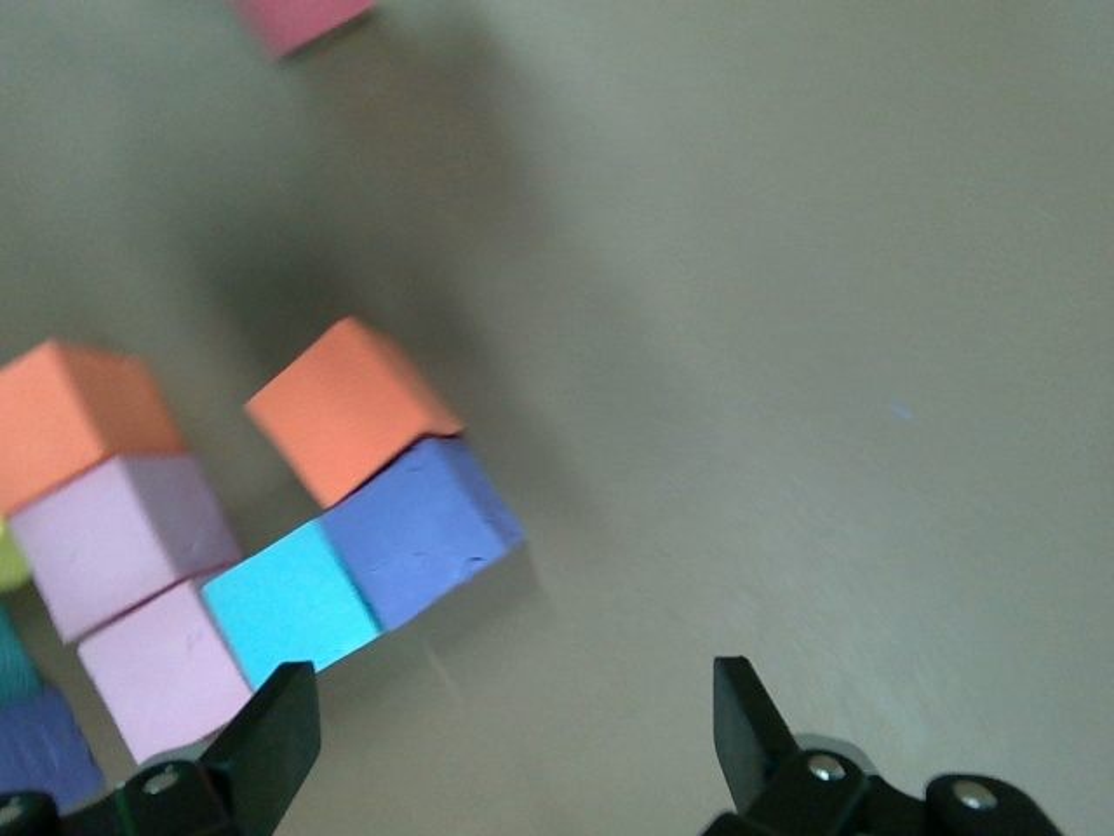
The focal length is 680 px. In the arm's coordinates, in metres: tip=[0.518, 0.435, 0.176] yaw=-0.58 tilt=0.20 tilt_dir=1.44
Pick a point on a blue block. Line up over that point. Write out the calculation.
Blue block: pixel (427, 523)
Spot straight below the gripper: (567, 560)
Error right in the picture: about -0.056 m
Error up in the picture: about 0.025 m
Picture right, in the arm's axes = (cos(yaw), sin(yaw)) = (cos(-0.58), sin(-0.58)) = (0.836, -0.548)
Picture up, in the arm's axes = (-sin(yaw), cos(yaw)) = (0.548, 0.836)
Move = error right * picture right + error up * picture up = -0.056 * (0.836, -0.548) + 0.025 * (0.548, 0.836) = (-0.033, 0.052) m
New position = tip + move = (0.518, 0.435) + (-0.033, 0.052) = (0.485, 0.487) m
Distance to move = sqrt((-0.033)^2 + 0.052^2) = 0.062 m
Lined up to begin with (within 0.02 m)? 0.062 >= 0.02, so no
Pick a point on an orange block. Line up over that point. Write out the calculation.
Orange block: pixel (350, 404)
Spot straight below the gripper: (567, 560)
Error right in the picture: about -0.090 m
Error up in the picture: about 0.076 m
Picture right, in the arm's axes = (cos(yaw), sin(yaw)) = (cos(-0.58), sin(-0.58)) = (0.836, -0.548)
Picture up, in the arm's axes = (-sin(yaw), cos(yaw)) = (0.548, 0.836)
Move = error right * picture right + error up * picture up = -0.090 * (0.836, -0.548) + 0.076 * (0.548, 0.836) = (-0.034, 0.113) m
New position = tip + move = (0.518, 0.435) + (-0.034, 0.113) = (0.484, 0.548) m
Distance to move = sqrt((-0.034)^2 + 0.113^2) = 0.118 m
Lined up to begin with (within 0.02 m)? 0.118 >= 0.02, so no
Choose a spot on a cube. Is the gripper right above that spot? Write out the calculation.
Cube: pixel (136, 526)
Spot straight below the gripper: (567, 560)
Error right in the picture: about -0.187 m
Error up in the picture: about 0.023 m
Picture right, in the arm's axes = (cos(yaw), sin(yaw)) = (cos(-0.58), sin(-0.58)) = (0.836, -0.548)
Picture up, in the arm's axes = (-sin(yaw), cos(yaw)) = (0.548, 0.836)
Move = error right * picture right + error up * picture up = -0.187 * (0.836, -0.548) + 0.023 * (0.548, 0.836) = (-0.144, 0.122) m
New position = tip + move = (0.518, 0.435) + (-0.144, 0.122) = (0.374, 0.557) m
Distance to move = sqrt((-0.144)^2 + 0.122^2) = 0.189 m
Lined up (within 0.02 m)? 0.189 >= 0.02, so no
